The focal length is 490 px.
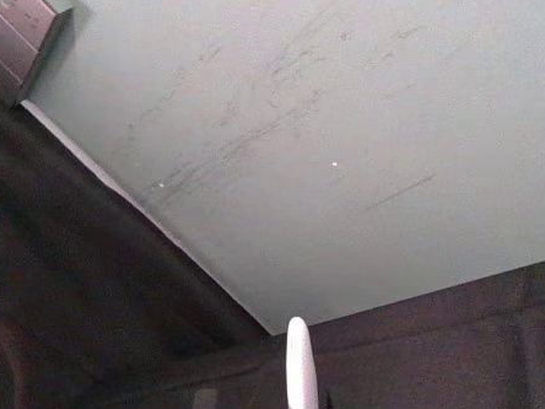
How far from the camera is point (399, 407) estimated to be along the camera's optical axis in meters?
0.348

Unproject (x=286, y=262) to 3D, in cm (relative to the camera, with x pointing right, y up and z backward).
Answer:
(2.5, -11.0, -91.4)

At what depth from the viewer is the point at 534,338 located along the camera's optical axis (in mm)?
315

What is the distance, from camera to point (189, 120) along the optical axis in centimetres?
79.0

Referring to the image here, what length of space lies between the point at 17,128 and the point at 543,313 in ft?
2.919

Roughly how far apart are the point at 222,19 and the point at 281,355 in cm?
44.7

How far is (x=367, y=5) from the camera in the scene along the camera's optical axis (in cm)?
58.6

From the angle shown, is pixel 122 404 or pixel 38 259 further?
pixel 38 259

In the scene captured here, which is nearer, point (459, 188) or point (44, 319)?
point (459, 188)

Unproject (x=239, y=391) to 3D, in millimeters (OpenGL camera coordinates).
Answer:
(-34, -196, -497)

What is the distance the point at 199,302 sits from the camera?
3.230 ft

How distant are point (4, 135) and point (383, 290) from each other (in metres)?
0.753

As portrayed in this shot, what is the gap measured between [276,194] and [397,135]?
0.230 meters

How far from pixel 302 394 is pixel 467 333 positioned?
22.6 centimetres

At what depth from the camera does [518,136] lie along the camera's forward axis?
61.8 centimetres

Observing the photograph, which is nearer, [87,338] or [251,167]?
[251,167]

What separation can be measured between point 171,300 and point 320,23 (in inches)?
24.43

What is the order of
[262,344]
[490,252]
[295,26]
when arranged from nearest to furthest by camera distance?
[262,344] < [295,26] < [490,252]

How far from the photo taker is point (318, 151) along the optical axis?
0.736m

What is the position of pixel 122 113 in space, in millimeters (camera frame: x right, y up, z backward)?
(-263, 158, -835)

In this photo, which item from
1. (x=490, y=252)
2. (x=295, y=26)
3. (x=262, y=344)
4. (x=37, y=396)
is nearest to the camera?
(x=262, y=344)

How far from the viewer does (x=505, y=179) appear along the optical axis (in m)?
0.659

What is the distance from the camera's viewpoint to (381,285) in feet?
2.814
